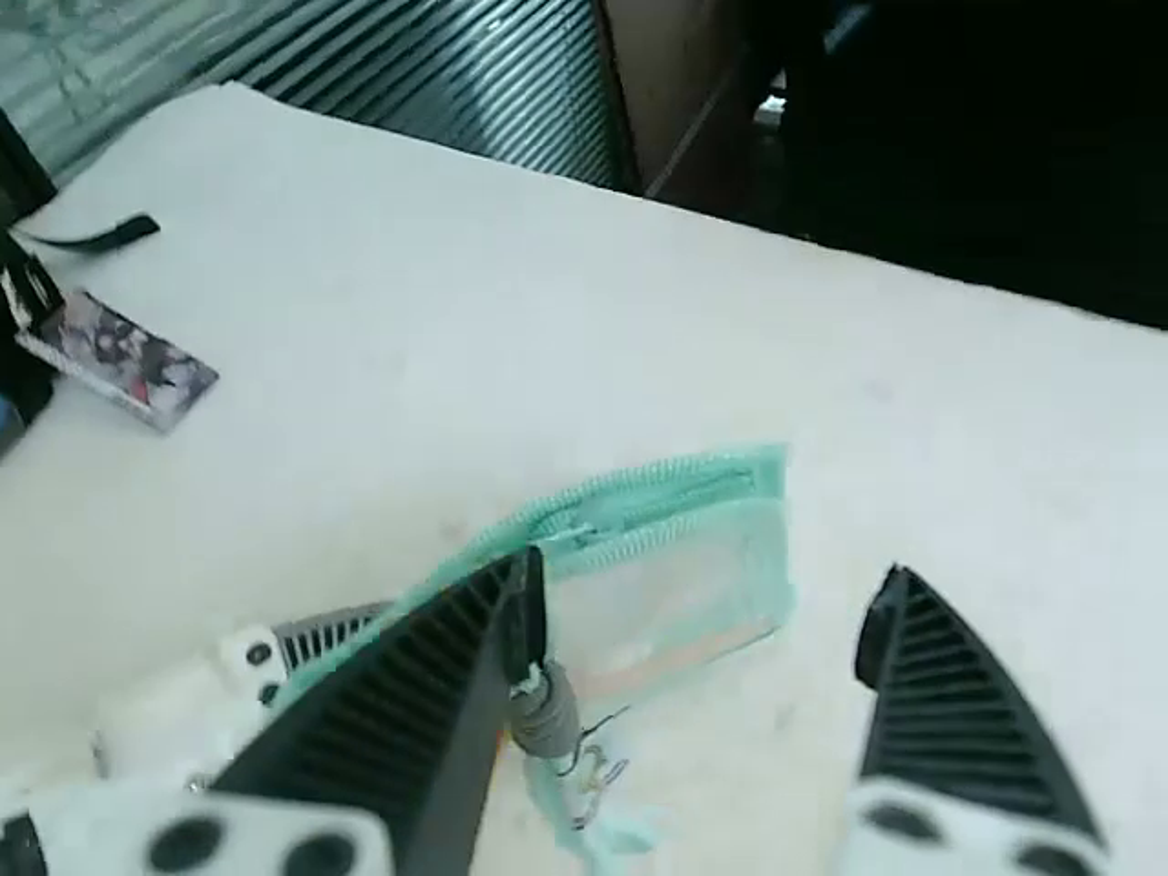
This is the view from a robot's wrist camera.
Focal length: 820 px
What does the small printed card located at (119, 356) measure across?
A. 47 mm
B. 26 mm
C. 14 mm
A. 47 mm

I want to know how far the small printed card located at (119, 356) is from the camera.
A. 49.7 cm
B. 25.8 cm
A. 49.7 cm

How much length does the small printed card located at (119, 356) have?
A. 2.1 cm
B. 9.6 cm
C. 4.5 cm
B. 9.6 cm

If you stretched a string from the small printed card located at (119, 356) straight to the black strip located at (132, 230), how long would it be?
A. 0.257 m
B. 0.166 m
B. 0.166 m

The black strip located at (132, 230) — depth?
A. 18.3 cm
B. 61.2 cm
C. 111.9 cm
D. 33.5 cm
B. 61.2 cm

